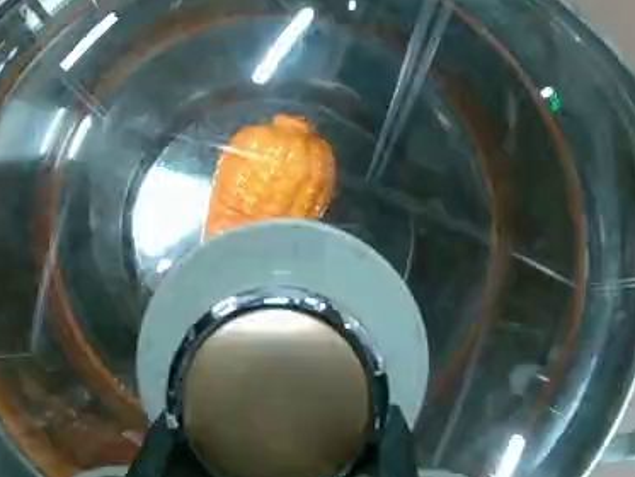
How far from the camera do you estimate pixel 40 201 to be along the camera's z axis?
0.705 feet

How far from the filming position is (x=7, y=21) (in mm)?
180

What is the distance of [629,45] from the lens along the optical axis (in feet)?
1.07

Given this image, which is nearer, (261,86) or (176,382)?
(176,382)

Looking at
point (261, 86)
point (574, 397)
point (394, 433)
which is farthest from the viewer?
point (261, 86)

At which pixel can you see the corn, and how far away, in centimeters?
(268, 172), 23.8 centimeters

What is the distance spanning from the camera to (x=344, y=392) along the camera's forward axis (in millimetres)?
134

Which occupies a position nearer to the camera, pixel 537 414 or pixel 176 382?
pixel 176 382

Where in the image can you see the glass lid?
(540,232)

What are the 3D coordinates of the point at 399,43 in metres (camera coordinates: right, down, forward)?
(0.026, -0.063, 0.212)

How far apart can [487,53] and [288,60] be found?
0.07 meters

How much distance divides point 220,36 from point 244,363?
0.397ft

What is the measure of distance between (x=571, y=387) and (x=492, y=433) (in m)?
0.03

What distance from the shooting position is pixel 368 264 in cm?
15.0

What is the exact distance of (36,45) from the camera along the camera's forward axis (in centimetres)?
18.9

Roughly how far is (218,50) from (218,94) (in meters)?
0.02

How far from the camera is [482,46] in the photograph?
0.20 m

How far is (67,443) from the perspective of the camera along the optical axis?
21.7cm

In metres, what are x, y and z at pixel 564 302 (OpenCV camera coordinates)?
(0.079, 0.020, 0.210)
